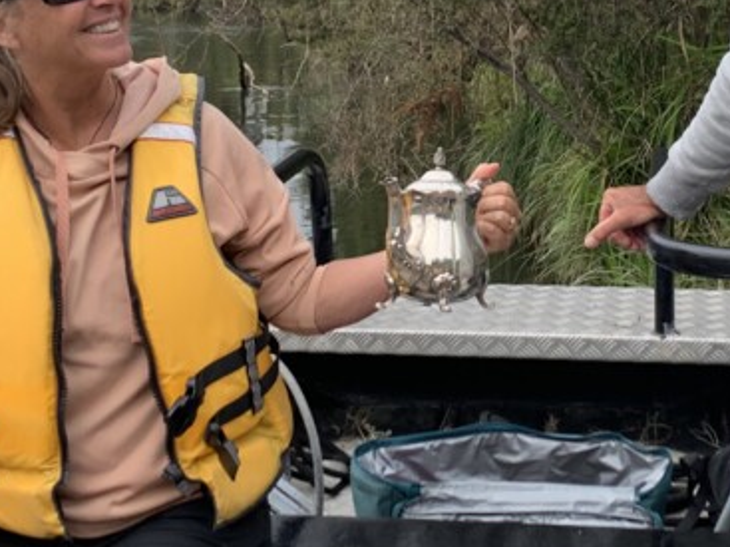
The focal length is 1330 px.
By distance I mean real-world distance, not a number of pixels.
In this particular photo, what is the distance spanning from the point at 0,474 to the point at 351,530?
553mm

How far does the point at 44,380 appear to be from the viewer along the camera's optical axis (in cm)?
189

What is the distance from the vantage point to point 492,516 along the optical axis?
2715 millimetres

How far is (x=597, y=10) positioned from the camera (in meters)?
7.14

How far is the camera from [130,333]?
1931mm

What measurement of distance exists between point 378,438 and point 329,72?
23.9ft

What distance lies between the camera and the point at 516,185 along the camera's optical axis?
28.9 feet

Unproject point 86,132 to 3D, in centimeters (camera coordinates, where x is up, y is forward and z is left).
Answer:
(21, 203, 42)

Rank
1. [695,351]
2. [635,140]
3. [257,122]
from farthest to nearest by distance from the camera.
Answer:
[257,122] > [635,140] > [695,351]

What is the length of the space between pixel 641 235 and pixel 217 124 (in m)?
0.68

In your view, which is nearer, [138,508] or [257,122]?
[138,508]

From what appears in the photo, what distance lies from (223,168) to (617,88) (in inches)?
231

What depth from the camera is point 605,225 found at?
1933mm

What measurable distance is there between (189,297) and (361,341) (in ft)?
3.94

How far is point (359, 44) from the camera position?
8727 mm

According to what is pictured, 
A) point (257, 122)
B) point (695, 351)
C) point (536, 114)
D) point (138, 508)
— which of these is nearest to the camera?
point (138, 508)

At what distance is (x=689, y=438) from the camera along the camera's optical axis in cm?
306

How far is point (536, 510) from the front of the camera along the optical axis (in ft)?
8.89

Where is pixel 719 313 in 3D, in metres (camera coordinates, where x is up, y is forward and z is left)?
(-0.10, 3.16, -0.85)

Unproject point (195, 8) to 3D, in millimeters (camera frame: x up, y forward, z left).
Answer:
(2239, 11314, 1422)

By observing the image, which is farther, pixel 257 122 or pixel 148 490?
pixel 257 122

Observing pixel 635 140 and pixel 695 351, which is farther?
pixel 635 140

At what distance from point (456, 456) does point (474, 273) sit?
3.24ft
